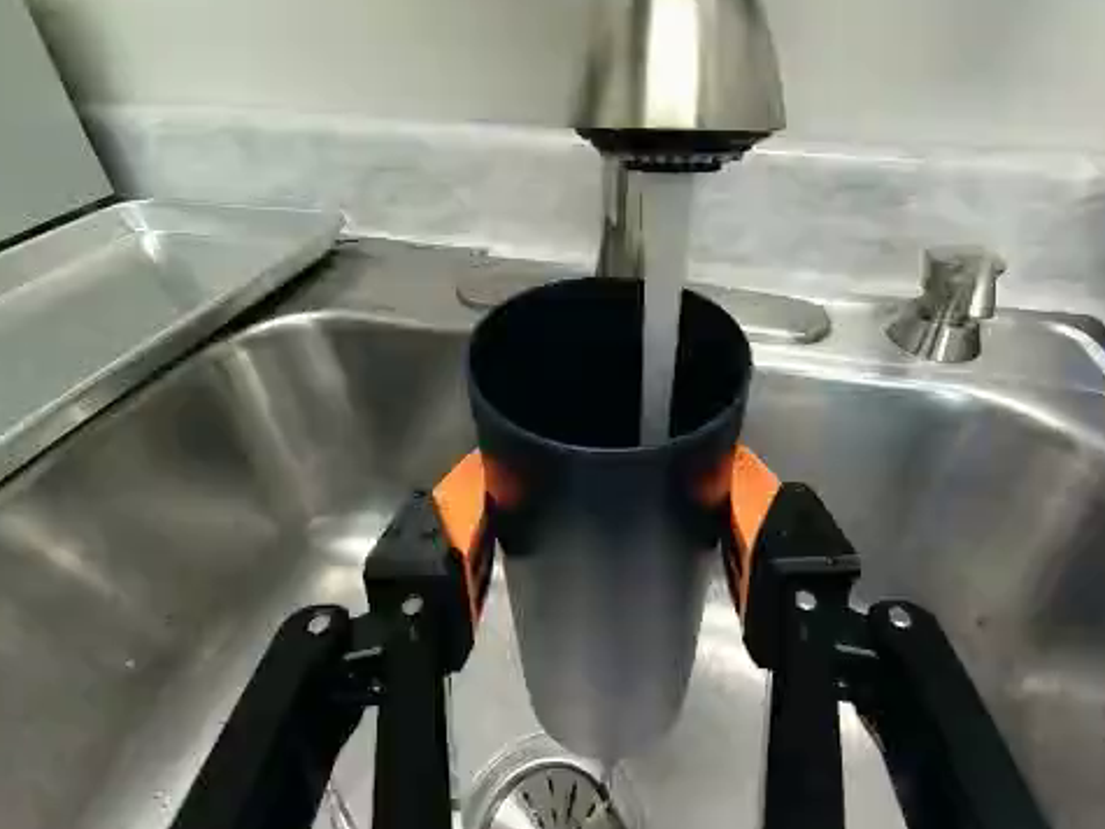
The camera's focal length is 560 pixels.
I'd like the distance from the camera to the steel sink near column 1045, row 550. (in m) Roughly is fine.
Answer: I'd estimate 0.31 meters.
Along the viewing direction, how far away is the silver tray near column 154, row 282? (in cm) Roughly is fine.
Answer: Maybe 43 centimeters.
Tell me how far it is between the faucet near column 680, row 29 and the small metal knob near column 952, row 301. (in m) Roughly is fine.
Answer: Somewhere around 0.28 meters.
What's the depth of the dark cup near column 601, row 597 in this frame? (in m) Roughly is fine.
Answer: It's 0.14 meters away.
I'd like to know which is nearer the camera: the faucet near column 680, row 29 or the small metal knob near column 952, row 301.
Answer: the faucet
